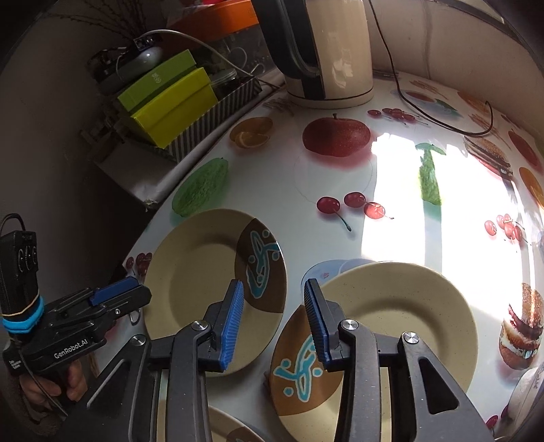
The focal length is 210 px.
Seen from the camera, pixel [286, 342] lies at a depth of 0.12 m.
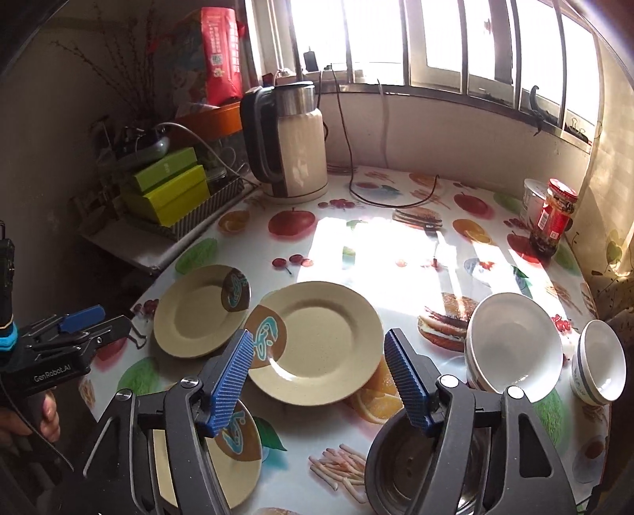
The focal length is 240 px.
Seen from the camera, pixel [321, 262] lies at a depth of 0.35 m.
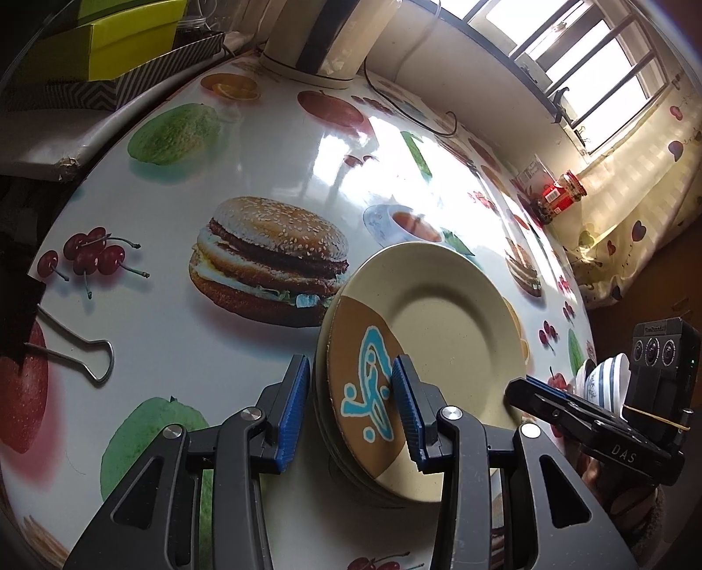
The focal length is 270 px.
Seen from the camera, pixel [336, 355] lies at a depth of 0.11 m.
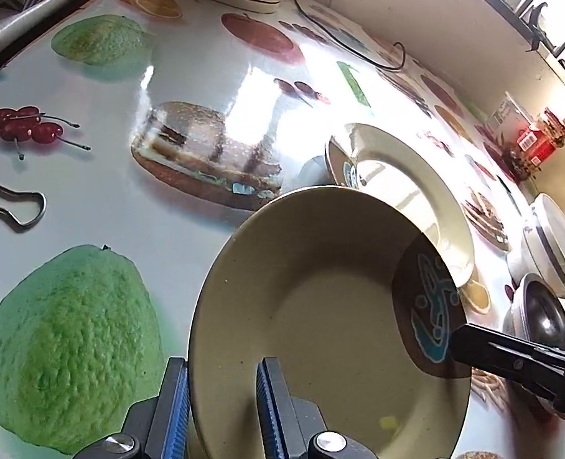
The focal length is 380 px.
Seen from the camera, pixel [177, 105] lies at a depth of 0.24 m.
